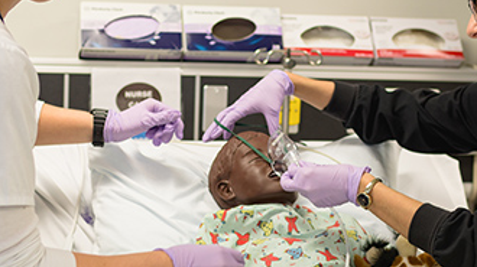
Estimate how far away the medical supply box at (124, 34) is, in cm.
235.2
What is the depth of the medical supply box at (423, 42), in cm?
253.5
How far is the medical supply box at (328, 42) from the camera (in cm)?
249.4
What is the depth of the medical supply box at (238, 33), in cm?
241.4
